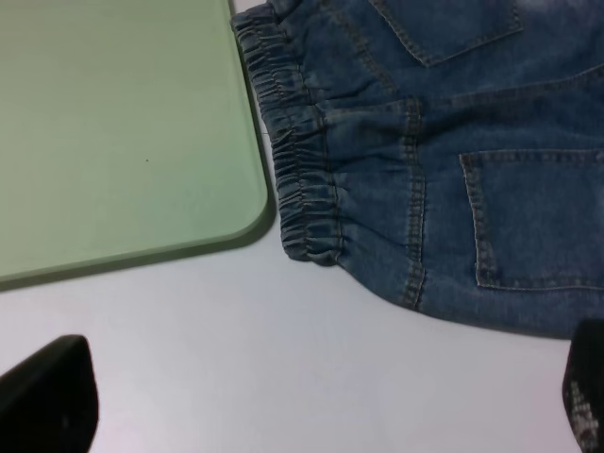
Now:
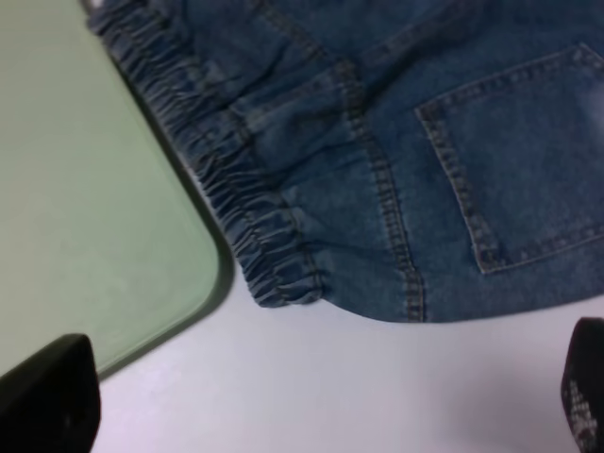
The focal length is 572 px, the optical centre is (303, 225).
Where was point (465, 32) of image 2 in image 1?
[514, 113]
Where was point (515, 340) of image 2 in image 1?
[491, 345]
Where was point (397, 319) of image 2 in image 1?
[395, 296]
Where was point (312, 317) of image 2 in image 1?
[324, 278]
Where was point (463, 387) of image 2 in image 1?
[435, 367]
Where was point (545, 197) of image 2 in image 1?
[546, 246]
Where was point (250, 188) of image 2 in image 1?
[310, 162]
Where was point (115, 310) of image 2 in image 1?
[166, 217]
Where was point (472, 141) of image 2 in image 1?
[498, 188]
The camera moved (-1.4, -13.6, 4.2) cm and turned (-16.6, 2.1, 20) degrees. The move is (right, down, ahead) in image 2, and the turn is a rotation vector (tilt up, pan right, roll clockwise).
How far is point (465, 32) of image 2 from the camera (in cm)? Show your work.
Same point in image 1: (514, 113)
Lens distortion: small
Without the rotation = (514, 113) rotated by (16.6, -2.1, -20) degrees = (428, -142)
Shift in y = -142 - 32 = -174 px
Pixels from centre = -142 - 225 = -367 px
Depth = (focal length · move down - pixels from centre · move ahead) / shift = (572 · (-13.6) - (-367) · 4.2) / (-174) = (-7779.2 - (-1541.4)) / (-174) = -6237.8 / (-174) = 35.8 cm
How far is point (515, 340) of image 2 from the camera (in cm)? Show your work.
Same point in image 1: (491, 345)
Lens distortion: small
Without the rotation = (491, 345) rotated by (16.6, -2.1, -20) degrees = (469, 114)
Shift in y = 114 - 340 = -226 px
Pixels from centre = 114 - 225 = -111 px
Depth = (focal length · move down - pixels from centre · move ahead) / shift = (572 · (-13.6) - (-111) · 4.2) / (-226) = (-7779.2 - (-466.2)) / (-226) = -7313 / (-226) = 32.4 cm
